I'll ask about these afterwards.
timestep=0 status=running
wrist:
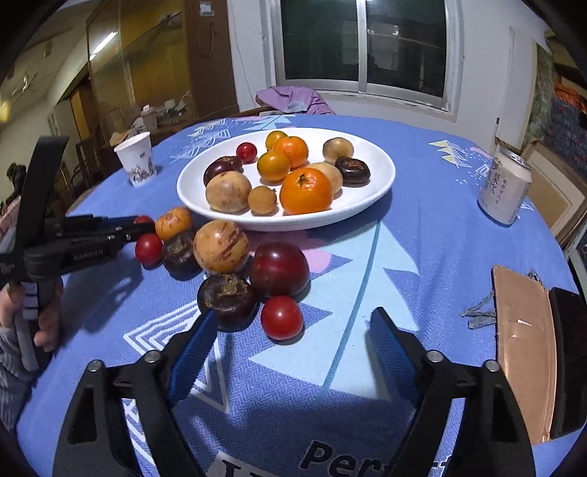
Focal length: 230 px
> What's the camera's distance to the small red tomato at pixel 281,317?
About 5.0 inches.
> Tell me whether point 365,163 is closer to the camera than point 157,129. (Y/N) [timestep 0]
Y.
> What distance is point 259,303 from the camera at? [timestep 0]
About 6.2 inches.
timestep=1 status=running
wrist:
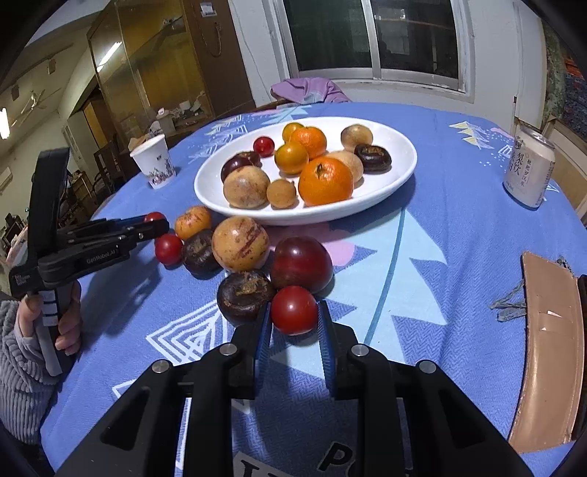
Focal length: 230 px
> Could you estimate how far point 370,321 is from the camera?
About 5.2 inches.
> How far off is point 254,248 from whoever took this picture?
About 5.9 inches.
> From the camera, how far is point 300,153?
About 9.0 inches.
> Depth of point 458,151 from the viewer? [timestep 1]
About 10.2 inches.
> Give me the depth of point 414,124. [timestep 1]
About 13.4 inches.
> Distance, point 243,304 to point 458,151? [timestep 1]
About 14.3 inches.
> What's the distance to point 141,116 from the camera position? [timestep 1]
About 50.5 inches.
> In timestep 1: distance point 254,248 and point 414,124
About 15.7 inches.
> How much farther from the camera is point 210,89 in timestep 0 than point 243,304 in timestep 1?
34.2 inches.
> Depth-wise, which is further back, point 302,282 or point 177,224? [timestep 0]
Point 177,224.
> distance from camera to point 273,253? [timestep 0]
About 5.6 inches.
